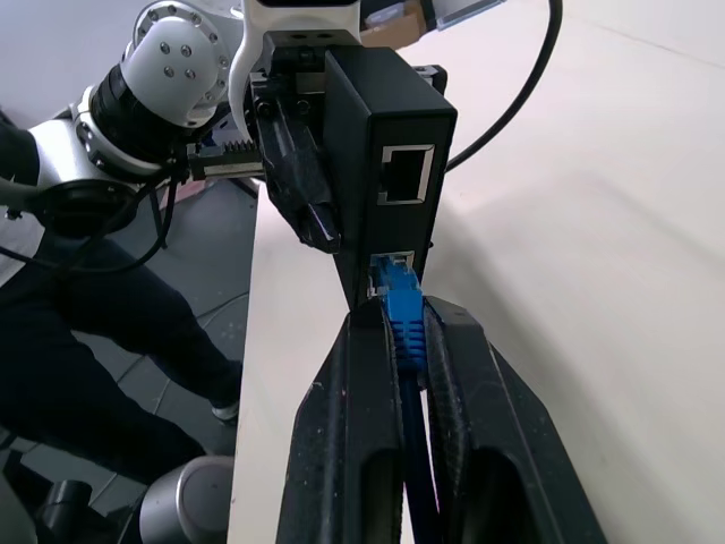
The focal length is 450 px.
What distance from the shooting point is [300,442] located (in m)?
0.062

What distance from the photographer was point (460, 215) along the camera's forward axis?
31.2 cm

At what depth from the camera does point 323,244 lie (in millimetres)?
127

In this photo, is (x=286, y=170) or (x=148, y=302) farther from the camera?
(x=148, y=302)

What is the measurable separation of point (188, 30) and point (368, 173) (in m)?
0.163

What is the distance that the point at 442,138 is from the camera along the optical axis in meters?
0.107

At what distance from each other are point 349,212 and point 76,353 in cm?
84.1

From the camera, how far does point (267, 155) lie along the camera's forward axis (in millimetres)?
140

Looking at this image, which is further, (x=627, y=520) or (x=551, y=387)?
(x=551, y=387)

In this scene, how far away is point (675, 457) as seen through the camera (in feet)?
0.551

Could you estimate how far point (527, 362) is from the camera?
21.8 centimetres

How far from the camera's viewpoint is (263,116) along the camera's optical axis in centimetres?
16.1

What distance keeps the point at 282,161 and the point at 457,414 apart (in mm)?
98

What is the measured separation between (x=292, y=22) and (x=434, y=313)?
0.501ft

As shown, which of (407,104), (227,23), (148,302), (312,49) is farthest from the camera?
(148,302)

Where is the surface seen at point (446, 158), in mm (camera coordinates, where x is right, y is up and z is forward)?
(22, 28, 110)

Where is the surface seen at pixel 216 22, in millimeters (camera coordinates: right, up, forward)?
(-67, 121, 214)

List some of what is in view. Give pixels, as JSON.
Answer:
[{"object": "blue Ethernet cable", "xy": [403, 322]}]
